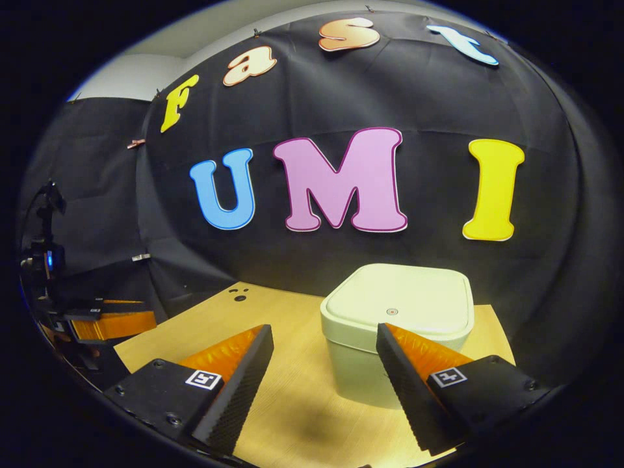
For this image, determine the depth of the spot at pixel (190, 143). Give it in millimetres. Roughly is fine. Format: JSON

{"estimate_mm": 629}

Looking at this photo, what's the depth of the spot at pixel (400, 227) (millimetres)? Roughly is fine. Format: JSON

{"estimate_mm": 491}

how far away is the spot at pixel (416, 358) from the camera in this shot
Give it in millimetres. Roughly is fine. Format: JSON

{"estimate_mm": 84}

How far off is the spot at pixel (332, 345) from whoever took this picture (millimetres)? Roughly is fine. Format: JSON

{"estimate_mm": 239}

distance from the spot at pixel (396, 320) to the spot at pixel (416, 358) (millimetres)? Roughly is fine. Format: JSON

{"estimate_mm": 126}

